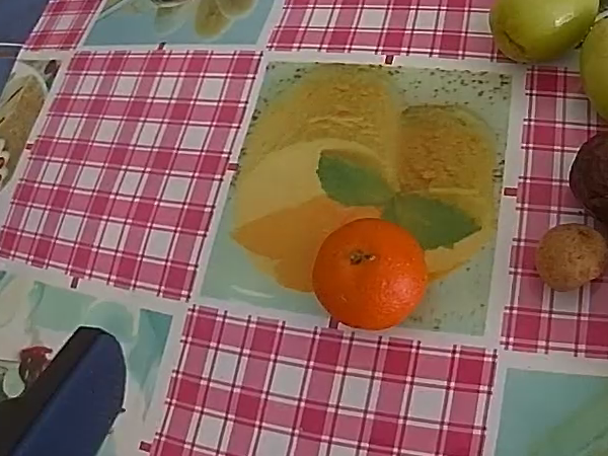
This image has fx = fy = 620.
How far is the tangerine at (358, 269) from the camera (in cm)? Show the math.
Physical span ~ 3.8 cm
Edge pixels: (316, 256), (423, 291)
Span in the image = sqrt((423 - 316)**2 + (291 - 256)**2) = 113 px
Distance = focal length * physical span / span in the image = 620 * 3.8 / 113 = 20.8 cm
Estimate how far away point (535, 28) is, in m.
0.240
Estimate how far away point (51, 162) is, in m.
0.291
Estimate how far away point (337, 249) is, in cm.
21.0
